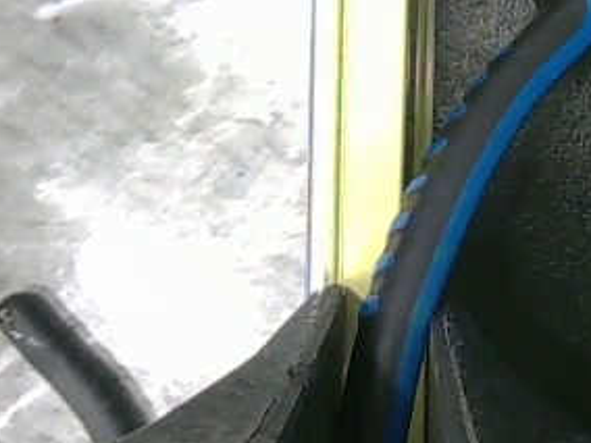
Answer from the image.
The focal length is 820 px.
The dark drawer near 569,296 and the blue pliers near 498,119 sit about 77 millimetres from each other.
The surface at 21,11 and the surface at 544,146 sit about 145 millimetres from each other.
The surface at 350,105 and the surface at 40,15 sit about 123 millimetres from each other.
